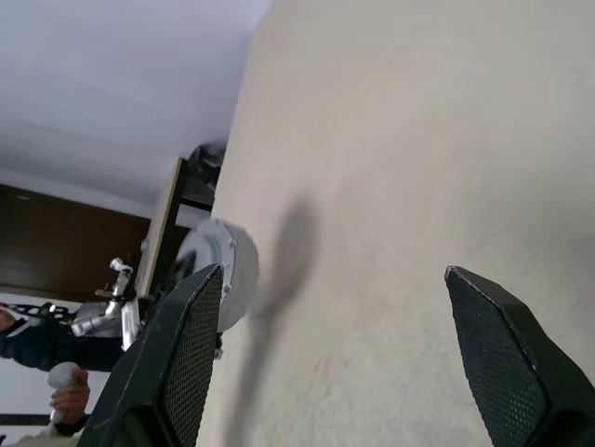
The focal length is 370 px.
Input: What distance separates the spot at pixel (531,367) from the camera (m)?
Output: 0.066 m
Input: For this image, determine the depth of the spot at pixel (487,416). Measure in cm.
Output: 8.0 cm
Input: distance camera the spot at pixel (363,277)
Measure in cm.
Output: 22.4 cm
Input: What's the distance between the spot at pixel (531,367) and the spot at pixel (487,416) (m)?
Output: 0.022 m
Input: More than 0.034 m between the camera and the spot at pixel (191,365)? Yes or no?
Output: Yes
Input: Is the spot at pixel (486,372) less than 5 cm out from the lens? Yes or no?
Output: No
